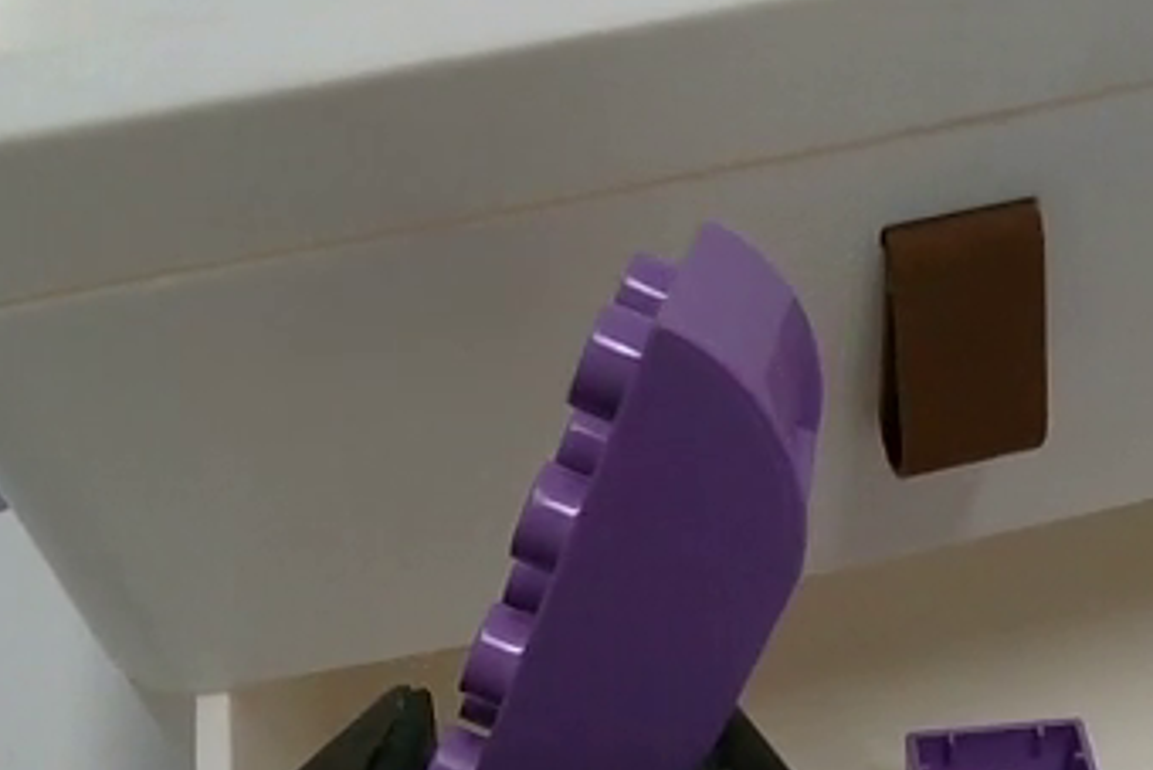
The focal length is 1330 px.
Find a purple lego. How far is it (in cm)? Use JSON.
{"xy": [662, 537], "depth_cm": 11.1}
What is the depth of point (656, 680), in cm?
11.9
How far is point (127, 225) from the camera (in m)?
0.150
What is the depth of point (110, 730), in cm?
39.5
